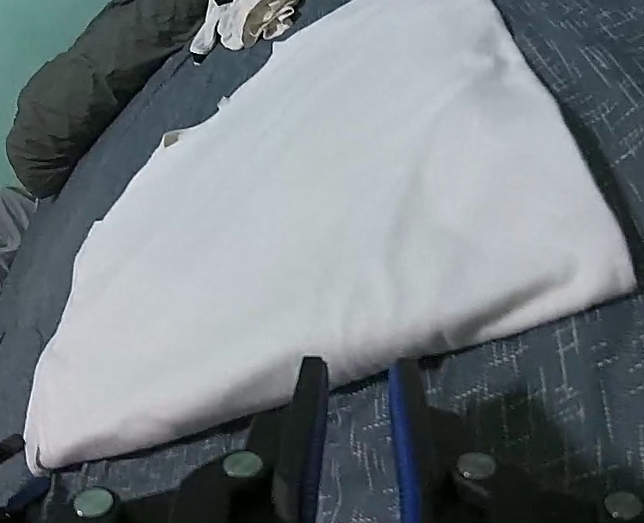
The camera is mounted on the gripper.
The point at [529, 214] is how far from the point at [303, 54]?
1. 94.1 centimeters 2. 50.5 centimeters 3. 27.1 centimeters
3

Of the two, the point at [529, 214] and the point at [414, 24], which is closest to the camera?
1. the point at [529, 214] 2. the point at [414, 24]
1

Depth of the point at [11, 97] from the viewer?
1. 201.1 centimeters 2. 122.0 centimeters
2

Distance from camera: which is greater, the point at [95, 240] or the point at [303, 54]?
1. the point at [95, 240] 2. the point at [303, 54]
1

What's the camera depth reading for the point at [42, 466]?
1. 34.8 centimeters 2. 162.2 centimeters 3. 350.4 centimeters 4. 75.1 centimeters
1

